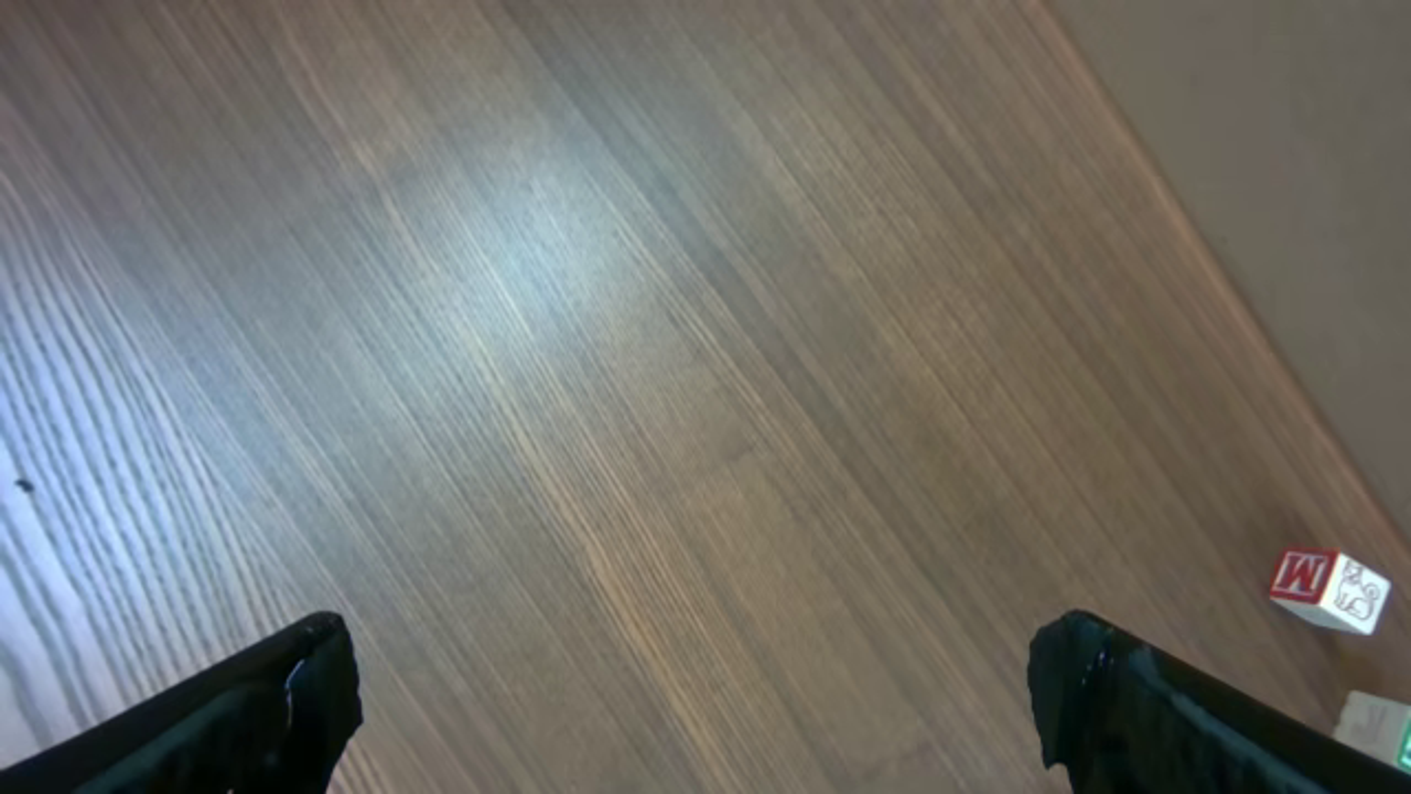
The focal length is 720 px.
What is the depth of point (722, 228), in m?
0.370
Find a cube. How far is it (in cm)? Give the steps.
Pixel: (1326, 585)
Opposite edges: (1313, 623), (1344, 555)
Size in the image = sqrt((1344 - 1313)^2 + (623 - 555)^2) = 75 px
Physical size: about 3.8 cm
Depth = focal length * physical size / size in the image = 720 * 3.8 / 75 = 36.5 cm
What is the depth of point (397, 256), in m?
0.348
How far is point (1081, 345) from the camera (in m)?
0.385
